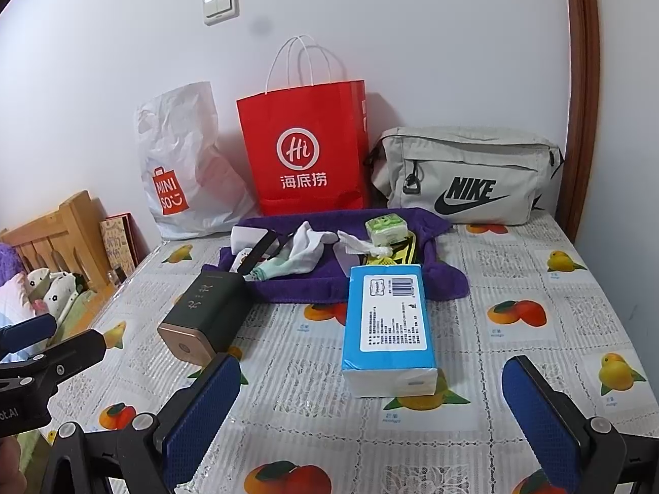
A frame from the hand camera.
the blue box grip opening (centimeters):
9
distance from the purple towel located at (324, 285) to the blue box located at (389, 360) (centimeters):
17
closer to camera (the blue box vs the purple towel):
blue box
